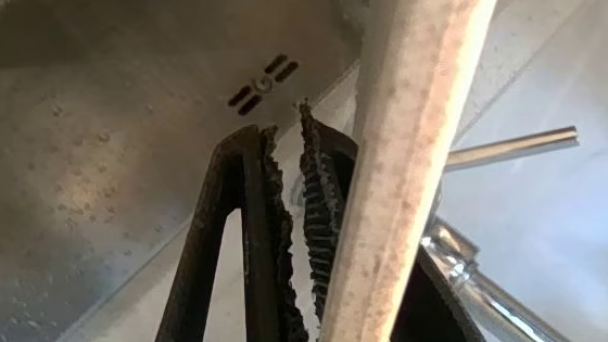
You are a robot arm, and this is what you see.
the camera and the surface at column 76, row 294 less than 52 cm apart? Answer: Yes
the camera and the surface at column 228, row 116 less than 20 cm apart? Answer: No
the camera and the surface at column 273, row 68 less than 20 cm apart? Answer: No
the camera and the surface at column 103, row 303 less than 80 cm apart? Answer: Yes
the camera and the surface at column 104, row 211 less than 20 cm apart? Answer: No
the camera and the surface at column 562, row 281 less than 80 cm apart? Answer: Yes
